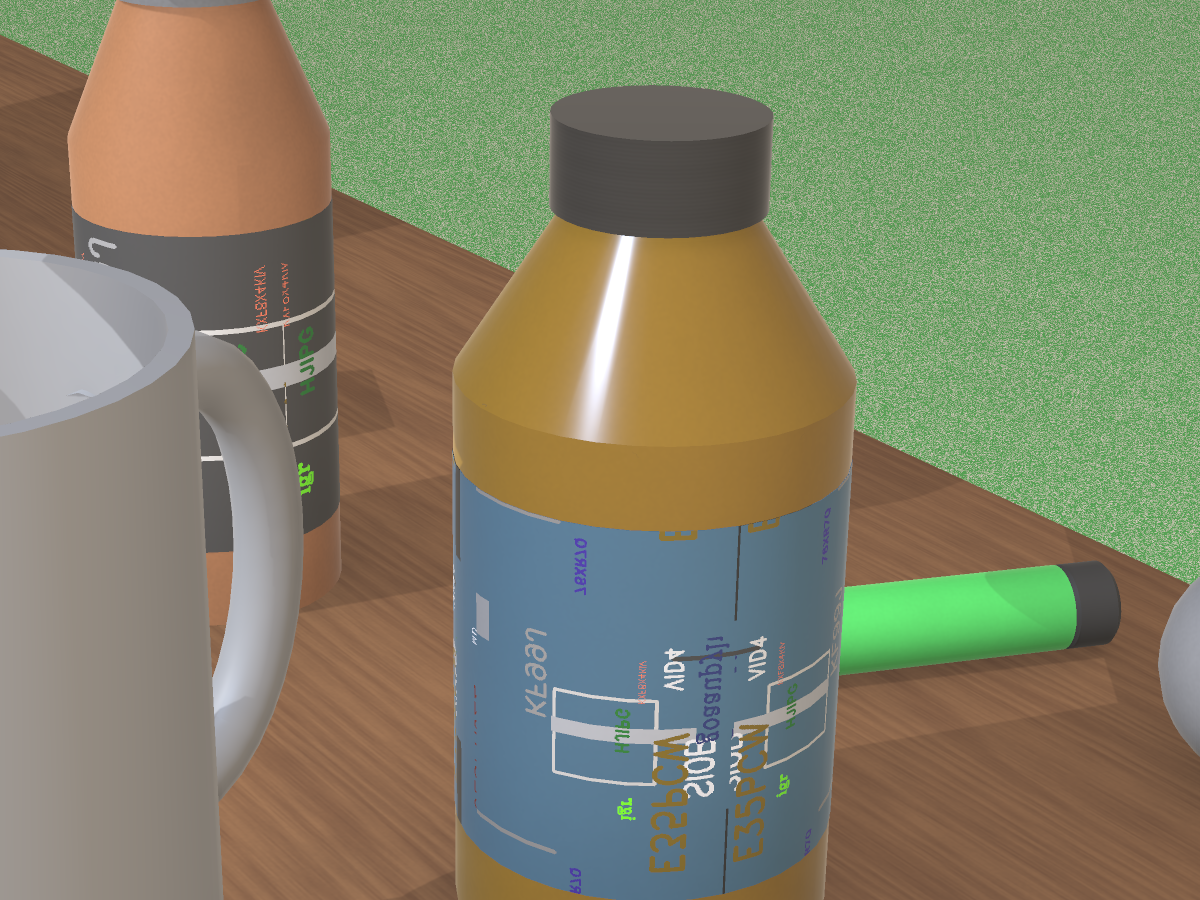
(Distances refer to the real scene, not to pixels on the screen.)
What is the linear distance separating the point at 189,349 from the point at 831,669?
11.4cm

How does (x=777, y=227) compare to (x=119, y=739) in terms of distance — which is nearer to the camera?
(x=119, y=739)

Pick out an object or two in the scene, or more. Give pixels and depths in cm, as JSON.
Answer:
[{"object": "bottle", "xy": [649, 528], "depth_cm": 31.0}]

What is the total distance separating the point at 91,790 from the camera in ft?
0.86

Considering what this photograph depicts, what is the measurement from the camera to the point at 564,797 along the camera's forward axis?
1.077 feet

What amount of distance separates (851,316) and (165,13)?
2.58 meters

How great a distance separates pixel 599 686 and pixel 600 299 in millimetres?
53

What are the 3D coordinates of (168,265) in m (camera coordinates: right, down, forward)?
(-0.076, -0.032, 0.414)

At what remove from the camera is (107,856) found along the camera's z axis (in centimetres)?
26.8

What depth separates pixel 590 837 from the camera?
0.33 m

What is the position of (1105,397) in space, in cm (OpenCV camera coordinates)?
(57.8, -6.0, 270.6)

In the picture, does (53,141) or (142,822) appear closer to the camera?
(142,822)

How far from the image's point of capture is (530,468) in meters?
0.31

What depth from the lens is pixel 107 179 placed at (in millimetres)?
413

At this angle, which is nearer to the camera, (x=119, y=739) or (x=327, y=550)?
(x=119, y=739)

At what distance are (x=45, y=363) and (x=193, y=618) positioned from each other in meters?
0.05

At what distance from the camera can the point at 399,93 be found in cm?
396.3

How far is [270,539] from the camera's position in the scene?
33.5 centimetres
